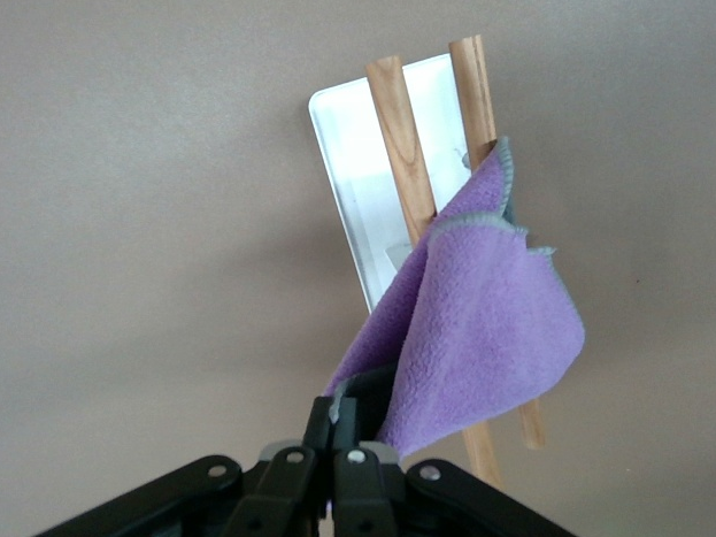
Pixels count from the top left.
Input: Pick the farther one: the spot at (678, 325) or the towel located at (489, 336). Answer in a sentence.
Output: The spot at (678, 325) is farther.
Input: How far is the rods located at (397, 140) away from the spot at (302, 17)? Answer in a sentence.
Output: The distance is about 15 cm.
Input: Point to a white base plate.
Output: (344, 140)
Input: Check whether the distance from the camera to the spot at (20, 15) is below 13 cm. Yes or no?
Output: No.
Input: camera to the spot at (708, 132) distance pls
Tell me briefly.
Output: Estimated at 32 cm.
